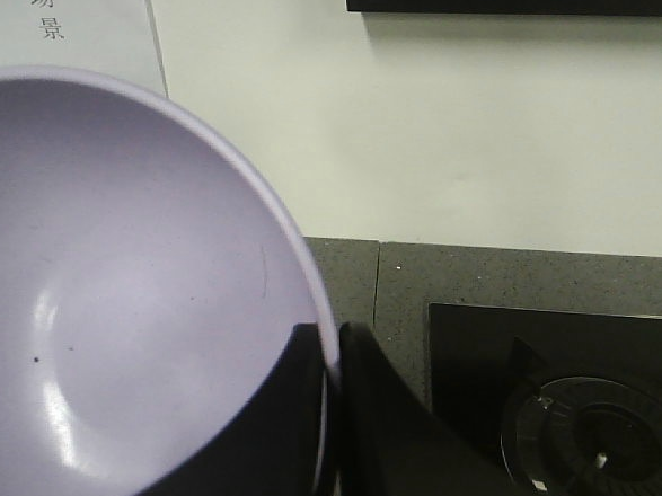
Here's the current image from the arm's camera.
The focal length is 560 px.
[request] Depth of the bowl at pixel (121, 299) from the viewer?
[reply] roughly 0.167 m
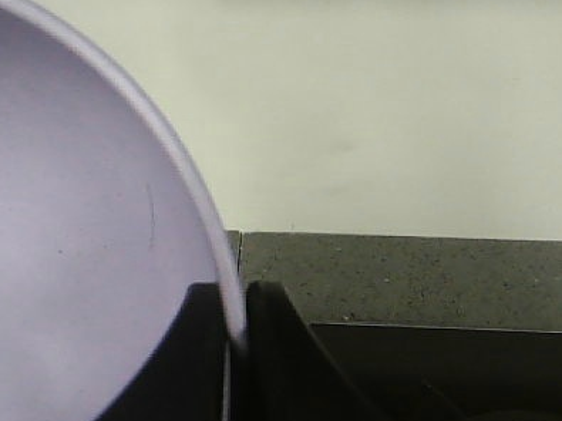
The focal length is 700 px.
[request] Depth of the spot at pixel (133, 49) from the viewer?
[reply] roughly 0.525 m
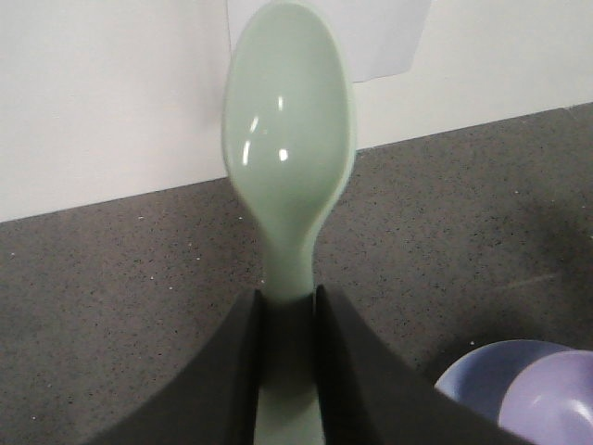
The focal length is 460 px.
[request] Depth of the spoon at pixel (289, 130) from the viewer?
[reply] roughly 0.105 m
